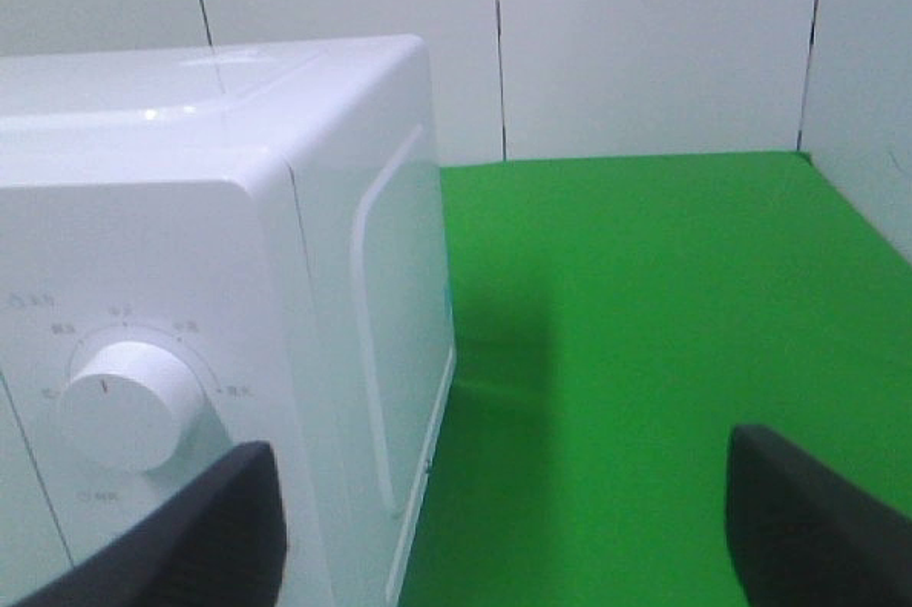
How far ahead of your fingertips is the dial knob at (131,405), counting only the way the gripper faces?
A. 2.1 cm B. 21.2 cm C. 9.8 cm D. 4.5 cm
C.
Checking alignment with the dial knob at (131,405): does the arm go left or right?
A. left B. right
A.
